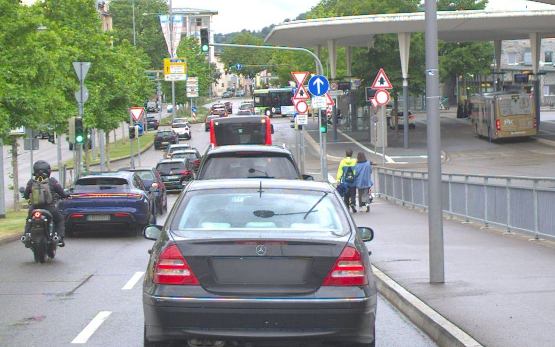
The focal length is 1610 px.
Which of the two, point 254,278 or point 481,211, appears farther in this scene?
point 481,211

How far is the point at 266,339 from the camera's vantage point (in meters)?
10.8

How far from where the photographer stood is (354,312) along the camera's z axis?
10.8 m

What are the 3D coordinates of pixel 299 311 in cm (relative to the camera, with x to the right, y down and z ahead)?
(14, 92, 1073)

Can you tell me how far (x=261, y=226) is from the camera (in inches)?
448

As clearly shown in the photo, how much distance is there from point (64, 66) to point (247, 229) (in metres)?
39.6

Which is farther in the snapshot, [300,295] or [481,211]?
[481,211]

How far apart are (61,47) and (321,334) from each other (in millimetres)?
41002

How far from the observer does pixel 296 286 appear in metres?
10.8

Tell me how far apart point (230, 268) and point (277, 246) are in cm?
36

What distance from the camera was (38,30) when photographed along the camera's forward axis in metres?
43.2

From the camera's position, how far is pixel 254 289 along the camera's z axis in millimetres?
10808

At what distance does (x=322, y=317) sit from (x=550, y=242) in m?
14.4

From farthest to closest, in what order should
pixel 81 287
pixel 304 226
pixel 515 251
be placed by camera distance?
pixel 515 251
pixel 81 287
pixel 304 226

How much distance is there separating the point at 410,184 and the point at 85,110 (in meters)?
18.1

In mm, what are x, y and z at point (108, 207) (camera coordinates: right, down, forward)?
(-3485, 698, 33140)

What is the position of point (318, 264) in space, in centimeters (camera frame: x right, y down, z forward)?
(28, 61, 1087)

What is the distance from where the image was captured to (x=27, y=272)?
22.2 metres

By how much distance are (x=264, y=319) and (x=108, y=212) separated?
22400mm

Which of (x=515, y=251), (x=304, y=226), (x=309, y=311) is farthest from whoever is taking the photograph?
(x=515, y=251)

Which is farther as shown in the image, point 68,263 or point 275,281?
point 68,263

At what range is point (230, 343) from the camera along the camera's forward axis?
10651 millimetres

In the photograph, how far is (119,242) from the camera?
30386 millimetres
